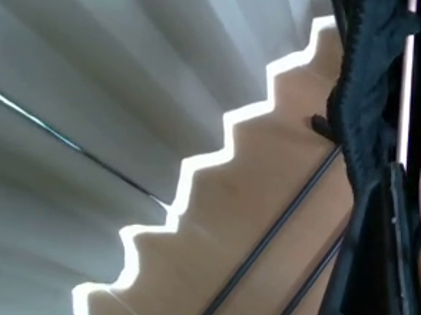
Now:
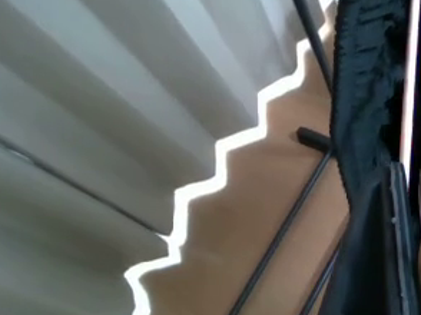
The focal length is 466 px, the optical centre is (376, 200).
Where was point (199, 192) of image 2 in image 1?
[206, 164]
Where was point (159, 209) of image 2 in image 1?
[161, 176]
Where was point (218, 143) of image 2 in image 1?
[226, 115]
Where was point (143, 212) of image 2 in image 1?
[141, 177]
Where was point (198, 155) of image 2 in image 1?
[207, 125]
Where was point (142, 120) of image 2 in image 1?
[159, 91]
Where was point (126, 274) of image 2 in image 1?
[121, 231]
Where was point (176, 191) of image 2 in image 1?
[184, 160]
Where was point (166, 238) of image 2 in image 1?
[166, 206]
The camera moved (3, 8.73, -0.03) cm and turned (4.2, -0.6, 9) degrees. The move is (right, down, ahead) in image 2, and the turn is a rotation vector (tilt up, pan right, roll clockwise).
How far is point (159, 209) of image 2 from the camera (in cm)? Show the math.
Same point in image 1: (161, 176)
Lens distortion: small
Corrected for the turn = (161, 176) rotated by (-4.2, 0.6, -9) degrees = (168, 244)
Parallax in y = 244 - 209 = 35 px
Pixels from centre = 244 - 200 = 44 px
Depth = (focal length * move down - pixels from centre * move ahead) / parallax = (466 * 8.73 - 44 * (-0.03)) / 35 = (4068.18 - (-1.32)) / 35 = 4069.5 / 35 = 116.3 cm
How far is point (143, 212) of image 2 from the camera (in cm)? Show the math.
Same point in image 1: (141, 177)
Lens distortion: small
Corrected for the turn = (141, 177) rotated by (-4.2, 0.6, -9) degrees = (149, 248)
Parallax in y = 248 - 212 = 36 px
Pixels from centre = 248 - 200 = 48 px
Depth = (focal length * move down - pixels from centre * move ahead) / parallax = (466 * 8.73 - 48 * (-0.03)) / 36 = (4068.18 - (-1.44)) / 36 = 4069.62 / 36 = 113.0 cm
